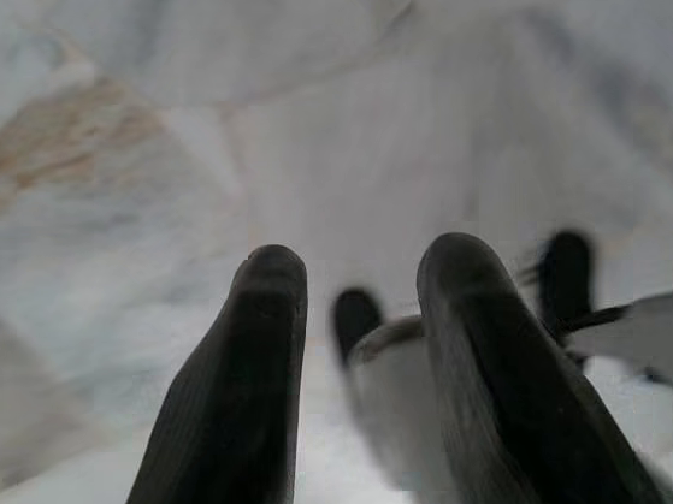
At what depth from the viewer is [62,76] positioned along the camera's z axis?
0.59 m

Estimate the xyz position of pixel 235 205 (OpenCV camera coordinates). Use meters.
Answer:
(-0.127, -0.058, 0.609)

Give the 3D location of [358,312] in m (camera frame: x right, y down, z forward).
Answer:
(0.028, 0.077, 0.622)

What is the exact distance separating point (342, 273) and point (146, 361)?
27.3cm

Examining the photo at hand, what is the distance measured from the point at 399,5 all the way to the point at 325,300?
0.38 metres

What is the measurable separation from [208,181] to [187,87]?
0.392ft

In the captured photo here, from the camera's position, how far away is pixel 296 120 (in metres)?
0.60

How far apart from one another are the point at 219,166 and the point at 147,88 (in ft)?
0.43

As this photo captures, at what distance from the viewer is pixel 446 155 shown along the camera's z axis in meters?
0.62

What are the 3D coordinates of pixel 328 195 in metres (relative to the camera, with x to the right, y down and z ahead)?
(-0.010, -0.071, 0.614)

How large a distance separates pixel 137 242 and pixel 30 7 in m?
0.32

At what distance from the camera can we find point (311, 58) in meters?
0.60

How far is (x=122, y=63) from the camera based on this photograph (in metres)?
0.59

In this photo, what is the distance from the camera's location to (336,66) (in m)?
0.60

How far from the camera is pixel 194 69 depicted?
594mm

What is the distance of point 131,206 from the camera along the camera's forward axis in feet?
1.98

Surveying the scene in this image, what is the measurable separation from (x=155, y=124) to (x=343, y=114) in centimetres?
23.5

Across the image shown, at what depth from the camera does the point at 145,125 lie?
59.6 cm
